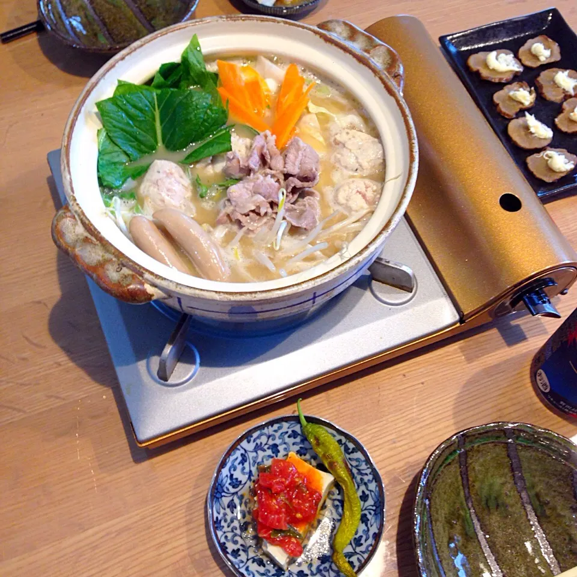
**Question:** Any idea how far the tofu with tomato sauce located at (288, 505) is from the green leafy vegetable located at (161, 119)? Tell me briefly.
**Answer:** It's about 290 millimetres.

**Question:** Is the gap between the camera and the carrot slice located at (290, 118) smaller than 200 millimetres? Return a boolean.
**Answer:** false

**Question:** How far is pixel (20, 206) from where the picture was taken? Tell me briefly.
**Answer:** The depth is 654 millimetres.

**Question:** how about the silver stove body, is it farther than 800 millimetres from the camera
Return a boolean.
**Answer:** false

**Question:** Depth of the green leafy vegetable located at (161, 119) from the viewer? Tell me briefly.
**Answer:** Around 569 millimetres.

